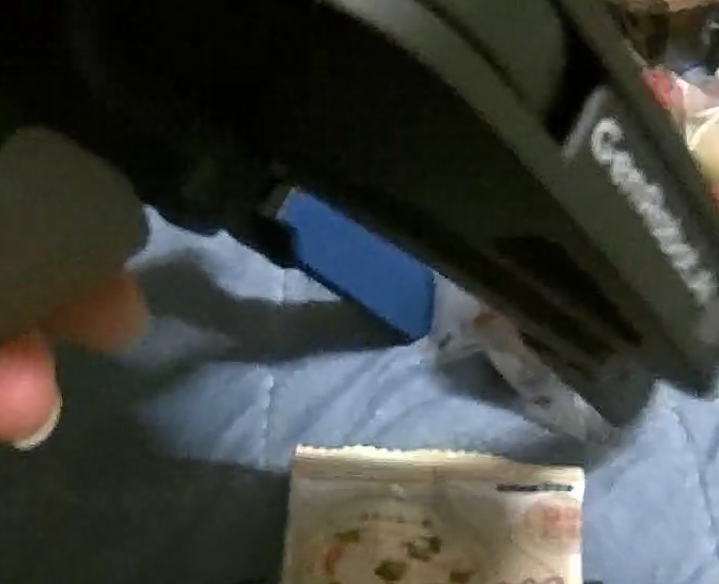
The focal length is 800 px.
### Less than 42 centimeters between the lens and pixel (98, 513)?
Yes

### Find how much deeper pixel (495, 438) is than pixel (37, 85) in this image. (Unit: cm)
10.7 centimeters

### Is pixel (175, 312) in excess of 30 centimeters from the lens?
No

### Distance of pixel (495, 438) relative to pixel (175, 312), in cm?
9.7 centimeters

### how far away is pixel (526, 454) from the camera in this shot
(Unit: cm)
17.9 centimeters

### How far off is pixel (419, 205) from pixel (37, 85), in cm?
4.2 centimeters

